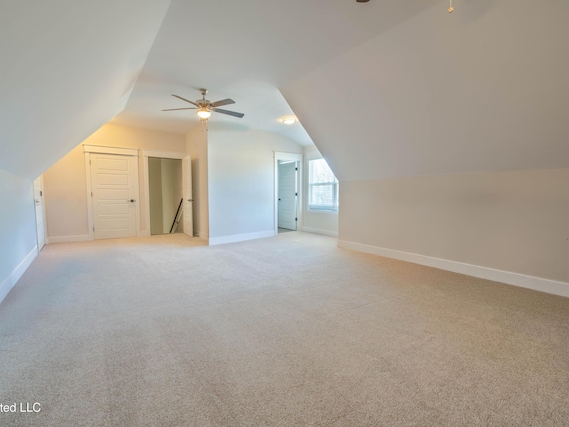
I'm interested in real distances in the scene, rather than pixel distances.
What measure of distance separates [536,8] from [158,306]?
3.90 meters

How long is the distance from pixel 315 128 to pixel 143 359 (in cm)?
382

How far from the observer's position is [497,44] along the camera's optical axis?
2.27 m

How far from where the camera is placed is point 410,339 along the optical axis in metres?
1.95

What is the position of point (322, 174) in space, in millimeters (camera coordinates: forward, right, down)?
(6740, 965, -1008)

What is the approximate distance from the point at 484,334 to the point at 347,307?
1.02 metres

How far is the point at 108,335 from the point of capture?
1909mm

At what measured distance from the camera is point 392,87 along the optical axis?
119 inches

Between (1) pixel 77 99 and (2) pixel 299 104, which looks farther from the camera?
(2) pixel 299 104

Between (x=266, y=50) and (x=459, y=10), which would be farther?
(x=266, y=50)

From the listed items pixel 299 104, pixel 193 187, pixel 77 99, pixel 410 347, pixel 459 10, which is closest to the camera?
pixel 410 347

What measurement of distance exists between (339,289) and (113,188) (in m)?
5.68

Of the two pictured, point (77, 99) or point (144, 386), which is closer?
point (144, 386)

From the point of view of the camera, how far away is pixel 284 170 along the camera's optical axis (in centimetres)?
764

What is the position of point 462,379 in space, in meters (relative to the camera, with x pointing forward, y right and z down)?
(1.55, 1.02, 0.96)

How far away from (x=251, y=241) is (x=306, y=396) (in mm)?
4523

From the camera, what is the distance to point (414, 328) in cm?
211

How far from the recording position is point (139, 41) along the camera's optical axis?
2427mm

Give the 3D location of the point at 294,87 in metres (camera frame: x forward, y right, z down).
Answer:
(3.74, 0.14, -1.82)

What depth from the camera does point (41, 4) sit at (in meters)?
1.25

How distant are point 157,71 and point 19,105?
1.70 m

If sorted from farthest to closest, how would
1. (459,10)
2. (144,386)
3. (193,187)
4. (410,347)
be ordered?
(193,187) → (459,10) → (410,347) → (144,386)

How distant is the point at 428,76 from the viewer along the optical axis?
2.75m
